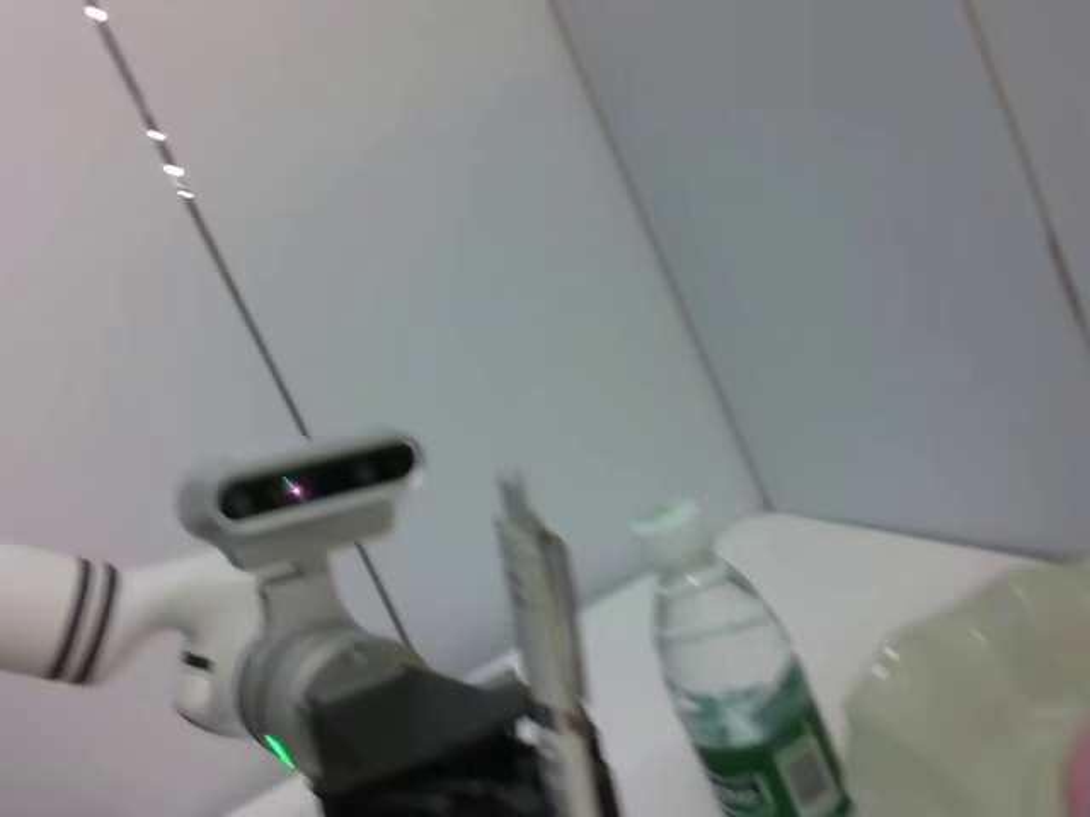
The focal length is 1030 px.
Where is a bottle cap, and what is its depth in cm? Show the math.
Location: (671, 531)
Edge pixels: (643, 549), (704, 518)
Apparent span = √((704 - 643)² + (549 - 518)²) = 68 px
Physical span ≈ 2.9 cm
Depth = focal length · physical span / apparent span = 1030 · 2.9 / 68 = 43.9 cm
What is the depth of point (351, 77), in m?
0.851
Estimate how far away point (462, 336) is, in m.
0.889
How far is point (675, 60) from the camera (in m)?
0.773
